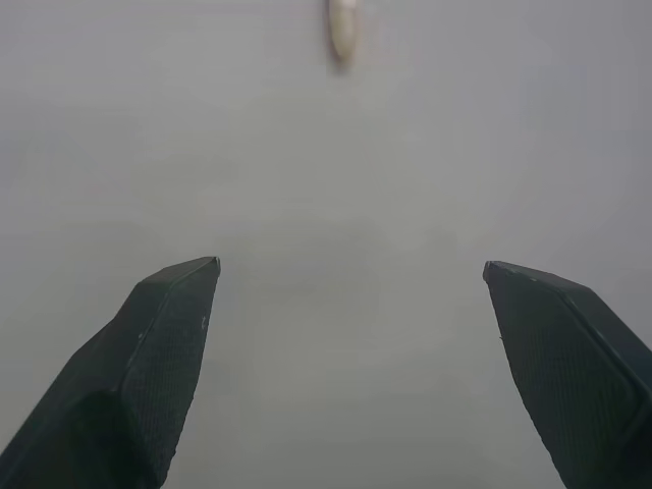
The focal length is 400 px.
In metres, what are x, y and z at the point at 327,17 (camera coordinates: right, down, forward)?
(0.001, -0.108, 0.189)

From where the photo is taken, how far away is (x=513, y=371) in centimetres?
8.4

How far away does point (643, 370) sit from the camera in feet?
0.19

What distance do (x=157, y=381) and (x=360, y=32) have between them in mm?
178

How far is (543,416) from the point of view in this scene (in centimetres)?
7.3

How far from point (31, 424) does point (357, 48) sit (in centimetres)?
18.2

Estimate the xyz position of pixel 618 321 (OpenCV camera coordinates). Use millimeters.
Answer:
(49, 13, 67)

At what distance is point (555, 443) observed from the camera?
6.9 centimetres

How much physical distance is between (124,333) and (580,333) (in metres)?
0.07

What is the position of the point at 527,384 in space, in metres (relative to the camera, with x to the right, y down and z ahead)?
(0.040, 0.028, 0.079)

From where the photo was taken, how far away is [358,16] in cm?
19.0

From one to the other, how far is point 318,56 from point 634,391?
0.17m

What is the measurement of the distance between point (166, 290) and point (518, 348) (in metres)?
0.07

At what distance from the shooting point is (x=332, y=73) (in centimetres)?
17.8

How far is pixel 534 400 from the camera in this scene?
0.08 metres

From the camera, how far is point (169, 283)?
0.07m

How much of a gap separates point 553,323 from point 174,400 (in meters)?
0.07

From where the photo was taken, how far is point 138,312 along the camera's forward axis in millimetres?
66
